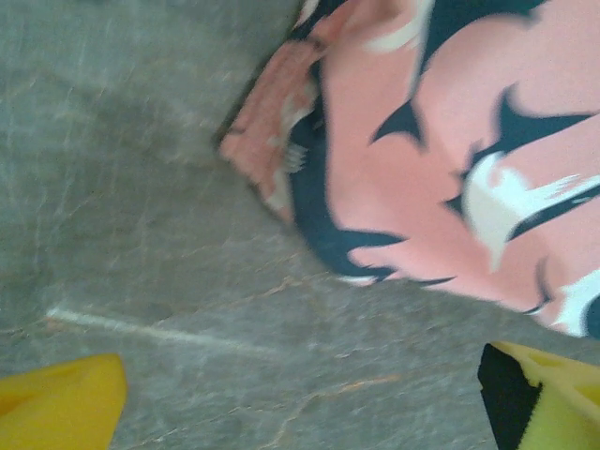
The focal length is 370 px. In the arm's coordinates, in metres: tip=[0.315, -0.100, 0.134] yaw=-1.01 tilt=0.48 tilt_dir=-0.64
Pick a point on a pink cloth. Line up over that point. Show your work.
Pink cloth: pixel (450, 141)
Spot straight below the gripper: (204, 237)
Error right in the image: about 0.129 m
Error up in the image: about 0.047 m
Image right, in the arm's axes = (cos(yaw), sin(yaw)) = (cos(-1.01), sin(-1.01)) = (0.532, -0.847)
Image up, in the arm's axes = (-sin(yaw), cos(yaw)) = (0.847, 0.532)
Move = error right * image right + error up * image up = 0.129 * (0.532, -0.847) + 0.047 * (0.847, 0.532) = (0.108, -0.084) m
Target = tip + move = (0.315, -0.100) + (0.108, -0.084) = (0.423, -0.184) m
Distance to move = sqrt(0.108^2 + (-0.084)^2) = 0.137 m
Lined up already (within 0.02 m)? 0.137 >= 0.02, so no
